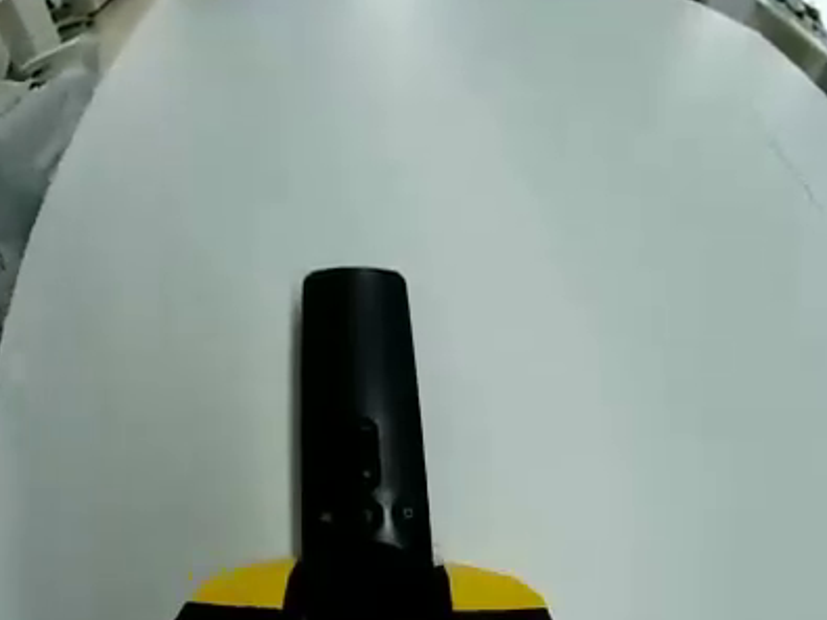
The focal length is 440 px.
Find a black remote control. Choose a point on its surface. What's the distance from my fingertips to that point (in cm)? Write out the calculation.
Where the fingertips would meet: pixel (400, 528), depth ≈ 12.8 cm
Black remote control: pixel (367, 558), depth ≈ 10.7 cm
Ahead = object depth − fingertip depth = 10.7 − 12.8 = -2.1 cm
Right of the fingertips ≈ -1.0 cm
Down from the fingertips ≈ 0.0 cm
Distance = √(ahead² + right² + down²) = √((-2.1)² + (-1.0)² + 0.0²) = 2.3 cm
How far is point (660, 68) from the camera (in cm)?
27.3
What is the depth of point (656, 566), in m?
0.118
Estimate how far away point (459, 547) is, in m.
0.128
